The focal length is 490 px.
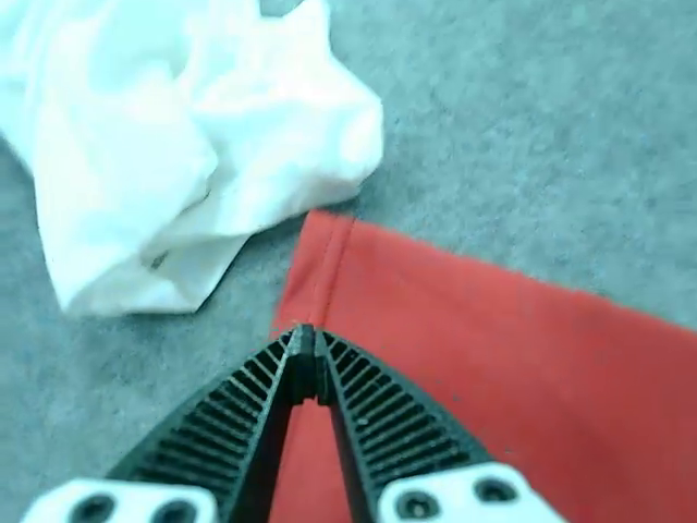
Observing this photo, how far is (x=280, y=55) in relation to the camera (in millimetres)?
220

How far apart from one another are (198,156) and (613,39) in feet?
0.786

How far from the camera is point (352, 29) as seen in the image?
0.860 feet

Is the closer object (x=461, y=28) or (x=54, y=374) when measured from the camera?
(x=54, y=374)

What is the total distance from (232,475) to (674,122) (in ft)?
0.903

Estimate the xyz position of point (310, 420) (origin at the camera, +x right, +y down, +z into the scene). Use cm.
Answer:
(-0.9, 5.8, 17.6)

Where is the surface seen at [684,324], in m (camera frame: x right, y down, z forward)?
(0.144, 0.028, 0.206)

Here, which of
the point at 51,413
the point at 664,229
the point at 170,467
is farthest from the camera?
the point at 664,229

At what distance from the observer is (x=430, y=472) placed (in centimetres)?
8.1

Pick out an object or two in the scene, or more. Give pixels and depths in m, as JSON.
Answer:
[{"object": "crumpled white shirt", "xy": [164, 131], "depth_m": 0.177}, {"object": "red shirt", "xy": [490, 360], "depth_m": 0.182}]

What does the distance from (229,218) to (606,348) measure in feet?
0.489

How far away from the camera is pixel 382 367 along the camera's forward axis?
0.106m

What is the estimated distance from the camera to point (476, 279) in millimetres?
194

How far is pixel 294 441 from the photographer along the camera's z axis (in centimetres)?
17.5

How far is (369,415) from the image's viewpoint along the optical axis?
94 mm

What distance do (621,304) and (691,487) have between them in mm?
71

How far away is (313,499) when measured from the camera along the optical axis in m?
0.169

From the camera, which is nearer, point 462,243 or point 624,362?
point 624,362
